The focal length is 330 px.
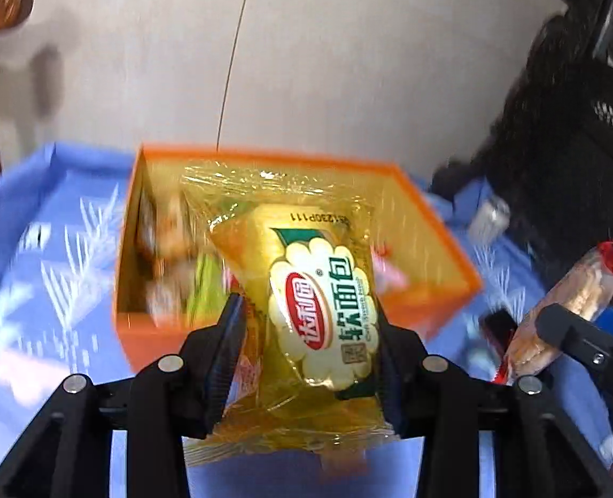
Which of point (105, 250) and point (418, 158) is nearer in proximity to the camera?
point (105, 250)

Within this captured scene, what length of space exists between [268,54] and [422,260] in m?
0.348

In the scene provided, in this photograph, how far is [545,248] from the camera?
0.486 m

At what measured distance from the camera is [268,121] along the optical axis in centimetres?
48.2

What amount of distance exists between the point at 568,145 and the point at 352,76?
0.425 metres

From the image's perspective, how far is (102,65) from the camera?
347mm

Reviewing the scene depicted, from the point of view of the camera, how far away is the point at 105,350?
0.875ft

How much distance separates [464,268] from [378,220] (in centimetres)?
17.7

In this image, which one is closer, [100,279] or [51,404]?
[51,404]

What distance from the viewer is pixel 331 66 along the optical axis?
432mm

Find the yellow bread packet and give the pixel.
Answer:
[301, 296]

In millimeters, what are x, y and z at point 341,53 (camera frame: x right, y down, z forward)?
(52, -285, 418)

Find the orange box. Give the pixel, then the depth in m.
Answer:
(435, 237), 0.372 m

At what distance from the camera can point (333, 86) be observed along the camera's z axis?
0.458m

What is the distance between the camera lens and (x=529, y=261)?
0.517 meters

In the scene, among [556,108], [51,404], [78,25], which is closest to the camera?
[51,404]

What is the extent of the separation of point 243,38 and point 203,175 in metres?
0.204

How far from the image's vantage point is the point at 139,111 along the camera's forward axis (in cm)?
41.8

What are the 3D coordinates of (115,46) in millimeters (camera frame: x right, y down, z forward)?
(-266, -273, 333)
